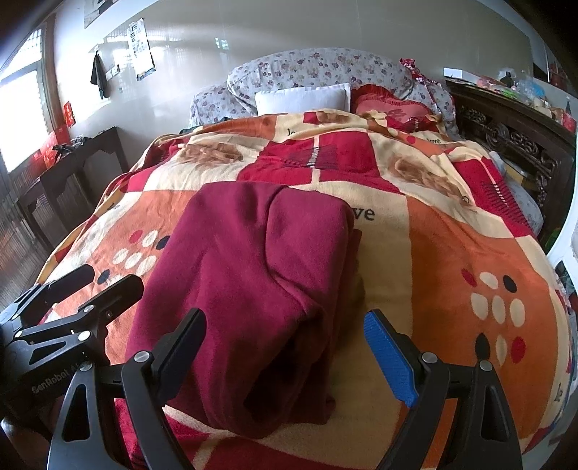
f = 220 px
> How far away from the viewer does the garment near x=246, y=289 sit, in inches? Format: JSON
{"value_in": 5.9}
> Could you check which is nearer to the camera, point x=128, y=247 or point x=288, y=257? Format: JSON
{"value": "point x=288, y=257"}
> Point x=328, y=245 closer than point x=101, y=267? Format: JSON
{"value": true}
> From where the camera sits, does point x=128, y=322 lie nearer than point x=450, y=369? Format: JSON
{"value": false}
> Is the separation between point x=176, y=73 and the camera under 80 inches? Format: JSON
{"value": true}
